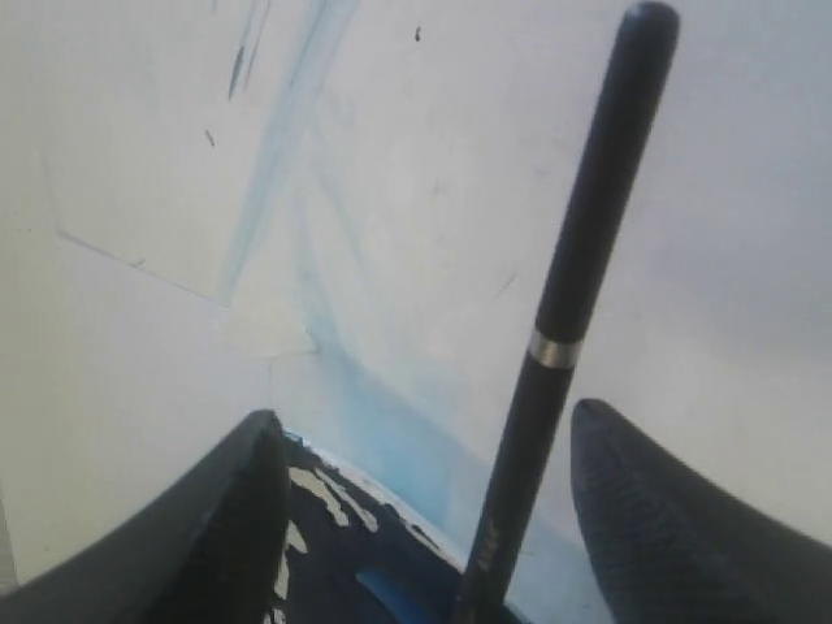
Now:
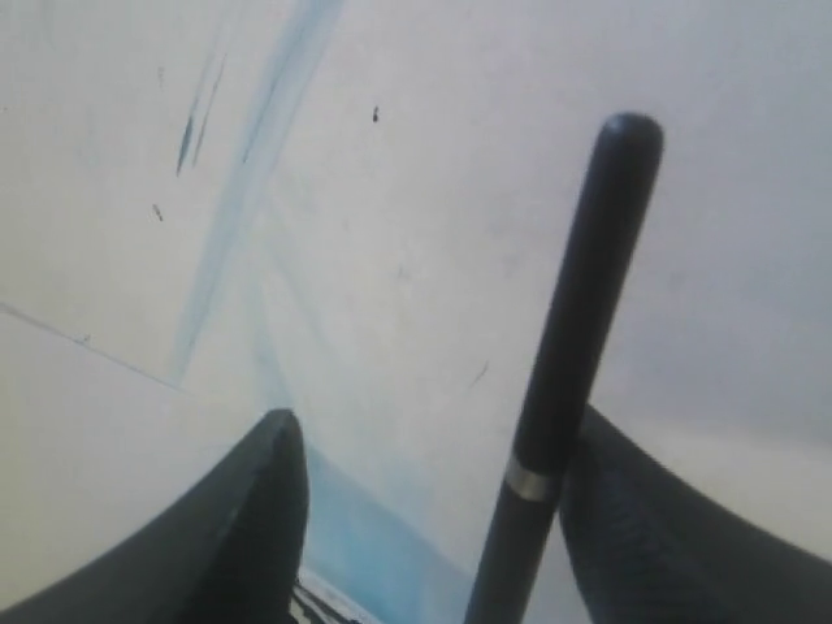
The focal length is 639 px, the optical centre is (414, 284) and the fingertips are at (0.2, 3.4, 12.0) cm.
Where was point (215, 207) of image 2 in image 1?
[263, 130]
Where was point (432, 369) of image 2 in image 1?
[462, 280]
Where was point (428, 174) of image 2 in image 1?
[465, 91]
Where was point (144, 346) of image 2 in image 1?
[196, 267]
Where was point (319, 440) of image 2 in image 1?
[356, 351]
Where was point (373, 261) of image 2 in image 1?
[411, 177]
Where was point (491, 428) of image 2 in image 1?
[515, 331]
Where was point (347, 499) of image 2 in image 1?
[381, 403]
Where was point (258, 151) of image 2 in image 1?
[305, 74]
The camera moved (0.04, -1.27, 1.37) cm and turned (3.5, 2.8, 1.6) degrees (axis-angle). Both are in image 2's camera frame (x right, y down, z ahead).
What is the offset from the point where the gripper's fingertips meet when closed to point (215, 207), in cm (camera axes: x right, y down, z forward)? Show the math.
Match in image 1: (263, 130)
Lens distortion: small
With the camera's turn undone = (263, 130) rotated by (-3.5, -2.8, -1.6) degrees = (228, 174)
Disparity in y = 174 - 207 = -33 px
Pixels from centre = 174 - 284 = -110 px
Depth = (focal length × move down - pixels from centre × move ahead) / disparity = (639 × (-1.27) - (-110) × 1.37) / (-33) = (-811.53 - (-150.7)) / (-33) = -660.83 / (-33) = 20.0 cm
Right of the camera = (x - centre x) × depth / focal length = (215 - 414) × 20.0 / 639 = -6.2 cm
Down from the camera = (y - centre y) × depth / focal length = (207 - 284) × 20.0 / 639 = -2.4 cm
Offset = (right, down, depth) - fingertips = (-6.2, -2.4, 20.0) - (0.2, 3.4, 12.0) = (-6.4, -5.8, 8.0) cm
If I closed now, would that point be between the fingertips? no
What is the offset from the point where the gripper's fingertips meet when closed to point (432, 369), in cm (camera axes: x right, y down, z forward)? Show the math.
Match in image 1: (462, 280)
Lens distortion: small
With the camera's turn undone = (462, 280) rotated by (-3.5, -2.8, -1.6) degrees = (431, 318)
Disparity in y = 318 - 369 = -51 px
Pixels from centre = 318 - 284 = 34 px
Depth = (focal length × move down - pixels from centre × move ahead) / disparity = (639 × (-1.27) - 34 × 1.37) / (-51) = (-811.53 - 46.58) / (-51) = -858.11 / (-51) = 16.8 cm
Right of the camera = (x - centre x) × depth / focal length = (432 - 414) × 16.8 / 639 = 0.5 cm
Down from the camera = (y - centre y) × depth / focal length = (369 - 284) × 16.8 / 639 = 2.2 cm
Offset = (right, down, depth) - fingertips = (0.5, 2.2, 16.8) - (0.2, 3.4, 12.0) = (0.3, -1.2, 4.8) cm
If I closed now, would that point be between the fingertips? no
